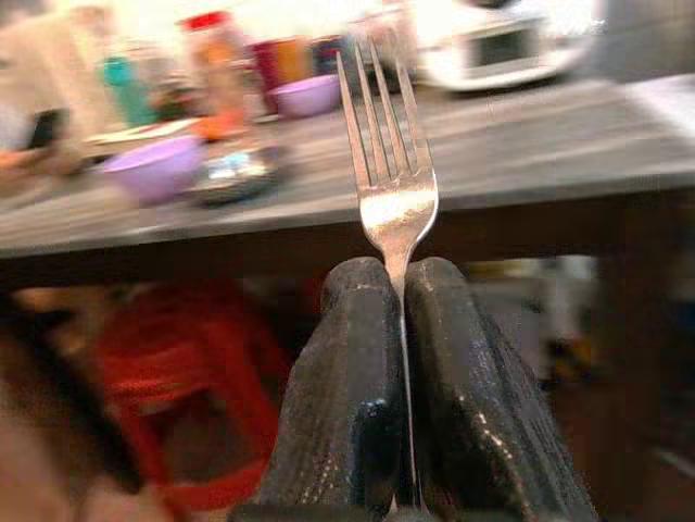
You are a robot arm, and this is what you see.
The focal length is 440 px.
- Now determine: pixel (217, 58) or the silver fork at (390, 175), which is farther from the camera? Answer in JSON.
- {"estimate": "pixel (217, 58)"}
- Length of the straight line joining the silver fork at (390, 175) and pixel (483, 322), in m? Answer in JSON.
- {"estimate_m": 0.063}
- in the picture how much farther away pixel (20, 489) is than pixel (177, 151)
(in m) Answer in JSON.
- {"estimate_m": 0.293}
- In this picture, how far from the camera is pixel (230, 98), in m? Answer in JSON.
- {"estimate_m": 1.028}
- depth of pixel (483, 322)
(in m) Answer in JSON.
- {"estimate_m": 0.071}
